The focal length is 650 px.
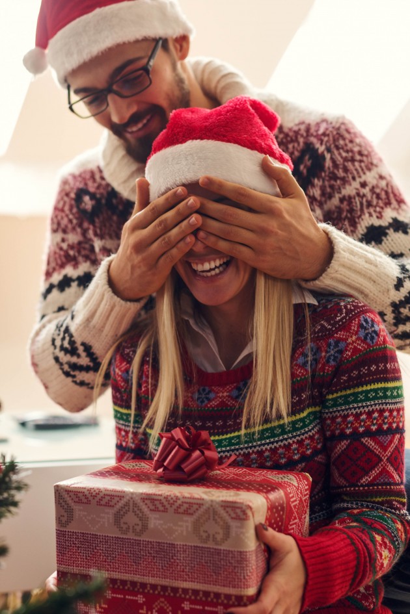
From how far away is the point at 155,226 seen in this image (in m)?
1.06

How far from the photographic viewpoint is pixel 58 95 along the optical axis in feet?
6.63

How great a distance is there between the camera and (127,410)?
3.95 feet

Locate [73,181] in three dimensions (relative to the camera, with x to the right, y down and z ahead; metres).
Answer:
(-0.33, -0.31, 1.60)

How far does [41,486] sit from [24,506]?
0.06 meters

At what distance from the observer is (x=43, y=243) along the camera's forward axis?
246 centimetres

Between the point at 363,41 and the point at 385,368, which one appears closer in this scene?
the point at 385,368

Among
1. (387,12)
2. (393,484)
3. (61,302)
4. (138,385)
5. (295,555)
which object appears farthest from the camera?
(387,12)

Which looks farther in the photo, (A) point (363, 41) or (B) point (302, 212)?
(A) point (363, 41)

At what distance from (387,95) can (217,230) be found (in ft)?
4.40

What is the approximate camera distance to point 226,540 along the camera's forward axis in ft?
2.34

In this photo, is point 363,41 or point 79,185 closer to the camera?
point 79,185

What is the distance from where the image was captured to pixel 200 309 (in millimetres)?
1237

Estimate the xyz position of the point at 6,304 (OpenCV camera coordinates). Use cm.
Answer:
(-75, -1, 244)

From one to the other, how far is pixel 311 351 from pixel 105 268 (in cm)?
43

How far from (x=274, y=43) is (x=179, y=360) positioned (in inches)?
49.2

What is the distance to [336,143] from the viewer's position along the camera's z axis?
1.38m

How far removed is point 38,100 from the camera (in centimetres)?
203

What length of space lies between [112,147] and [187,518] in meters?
1.00

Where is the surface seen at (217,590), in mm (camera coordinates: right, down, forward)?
(13, 316, 720)

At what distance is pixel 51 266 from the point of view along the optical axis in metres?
1.57

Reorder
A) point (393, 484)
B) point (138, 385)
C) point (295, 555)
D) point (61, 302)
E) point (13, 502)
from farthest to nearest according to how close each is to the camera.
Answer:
1. point (61, 302)
2. point (138, 385)
3. point (393, 484)
4. point (295, 555)
5. point (13, 502)

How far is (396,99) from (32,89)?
115 centimetres
